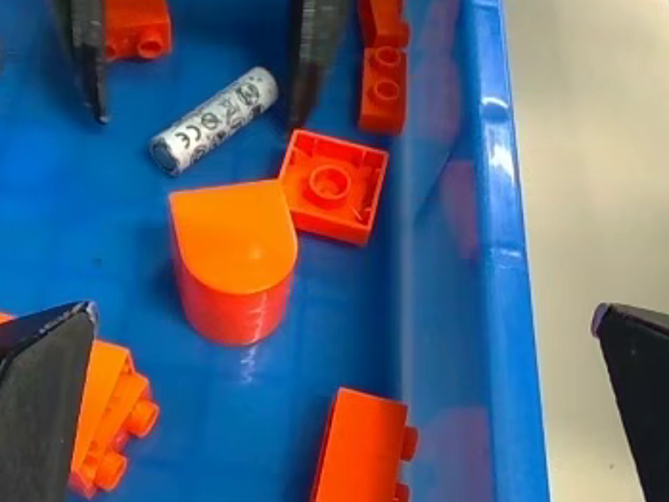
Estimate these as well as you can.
| further back: the surface at (207, 439) or the surface at (119, 91) | The surface at (119, 91). |
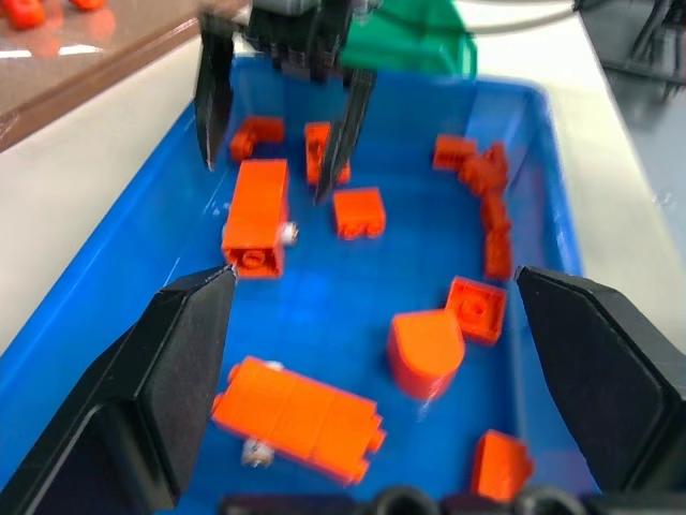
| further back: the surface at (169, 64) or the surface at (352, 222) | The surface at (169, 64). |
